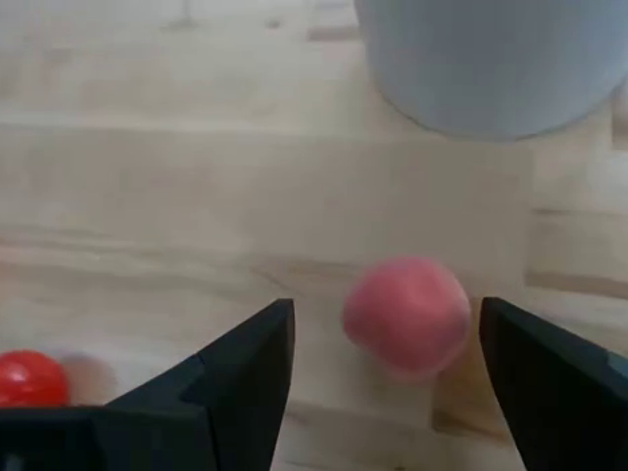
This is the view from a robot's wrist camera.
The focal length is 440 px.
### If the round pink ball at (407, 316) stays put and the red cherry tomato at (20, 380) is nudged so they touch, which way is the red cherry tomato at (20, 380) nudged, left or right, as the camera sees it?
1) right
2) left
1)

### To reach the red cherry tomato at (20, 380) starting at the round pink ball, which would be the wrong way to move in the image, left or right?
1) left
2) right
2)

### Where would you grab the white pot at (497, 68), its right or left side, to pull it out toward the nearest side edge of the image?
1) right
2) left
1)

